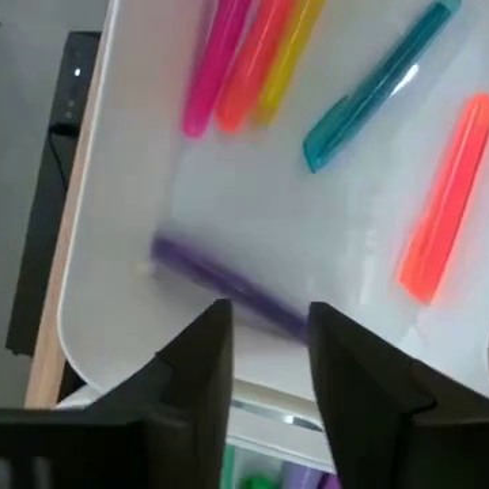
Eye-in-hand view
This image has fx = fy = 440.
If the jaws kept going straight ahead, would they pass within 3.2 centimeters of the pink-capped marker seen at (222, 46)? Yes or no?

no

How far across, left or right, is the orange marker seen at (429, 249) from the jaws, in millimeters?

69 millimeters right, roughly.

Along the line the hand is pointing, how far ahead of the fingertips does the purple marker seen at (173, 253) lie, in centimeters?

Approximately 8.5 centimeters.

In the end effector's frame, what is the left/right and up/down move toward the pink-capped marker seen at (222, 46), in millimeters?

You'd move 17 millimeters left and 71 millimeters up.

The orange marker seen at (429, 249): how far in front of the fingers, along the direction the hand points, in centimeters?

That'd be 7.5 centimeters.

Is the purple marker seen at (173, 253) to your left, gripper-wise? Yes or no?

yes

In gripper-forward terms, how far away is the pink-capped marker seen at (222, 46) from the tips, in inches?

3.7 inches along the approach axis.

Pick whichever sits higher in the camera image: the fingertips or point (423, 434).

In the camera image, the fingertips appear higher than point (423, 434).

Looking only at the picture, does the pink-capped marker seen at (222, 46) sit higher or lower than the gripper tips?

In the picture, the pink-capped marker seen at (222, 46) appears higher than the gripper tips.

